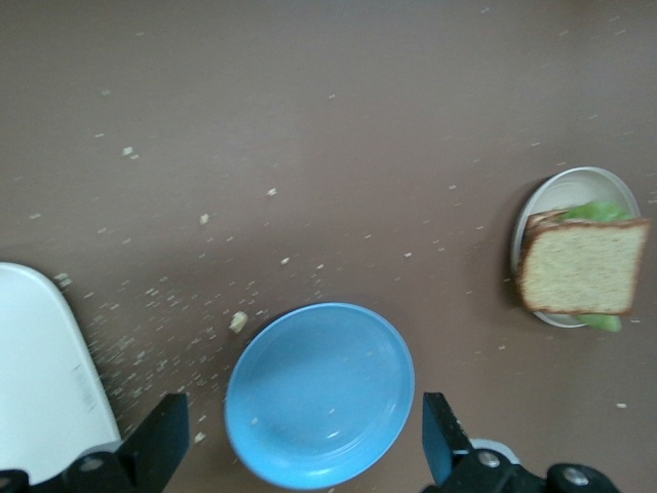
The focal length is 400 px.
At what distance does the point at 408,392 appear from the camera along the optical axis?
1.418ft

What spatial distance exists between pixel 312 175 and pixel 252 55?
0.402 ft

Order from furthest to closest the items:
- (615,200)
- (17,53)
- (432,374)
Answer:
(615,200)
(432,374)
(17,53)

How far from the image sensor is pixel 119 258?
0.353 metres

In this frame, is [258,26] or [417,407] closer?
[258,26]

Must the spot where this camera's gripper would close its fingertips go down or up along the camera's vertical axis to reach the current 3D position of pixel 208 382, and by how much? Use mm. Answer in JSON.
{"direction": "down", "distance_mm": 67}

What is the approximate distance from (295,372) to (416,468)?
0.208 meters

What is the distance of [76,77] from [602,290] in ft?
1.857

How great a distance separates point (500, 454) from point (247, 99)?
353 millimetres

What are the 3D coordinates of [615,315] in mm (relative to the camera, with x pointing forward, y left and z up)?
(459, -330, -76)

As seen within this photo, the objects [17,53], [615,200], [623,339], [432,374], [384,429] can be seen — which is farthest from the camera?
[623,339]

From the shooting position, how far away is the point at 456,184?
0.448m

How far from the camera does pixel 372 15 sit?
396 millimetres

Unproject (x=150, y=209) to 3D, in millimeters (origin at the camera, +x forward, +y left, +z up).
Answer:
(356, 163, 38)

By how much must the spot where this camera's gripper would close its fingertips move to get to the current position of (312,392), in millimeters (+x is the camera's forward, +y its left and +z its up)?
(253, 10, -87)

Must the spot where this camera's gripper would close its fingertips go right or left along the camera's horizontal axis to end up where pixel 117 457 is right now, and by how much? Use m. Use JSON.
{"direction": "left", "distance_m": 0.050}

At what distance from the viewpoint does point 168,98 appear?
1.149 feet

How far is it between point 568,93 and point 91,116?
0.518 meters

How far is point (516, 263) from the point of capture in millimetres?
459

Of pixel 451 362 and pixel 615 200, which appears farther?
pixel 615 200

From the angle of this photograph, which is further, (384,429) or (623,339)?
(623,339)

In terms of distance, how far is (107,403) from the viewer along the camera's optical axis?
13.83 inches

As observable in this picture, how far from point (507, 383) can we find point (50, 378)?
19.05 inches

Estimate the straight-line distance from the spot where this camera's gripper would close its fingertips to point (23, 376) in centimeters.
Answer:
19.9

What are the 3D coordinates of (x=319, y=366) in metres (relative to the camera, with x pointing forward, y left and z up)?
(0.415, 0.013, -0.120)

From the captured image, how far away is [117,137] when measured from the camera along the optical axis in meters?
0.341

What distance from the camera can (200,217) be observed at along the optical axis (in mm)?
370
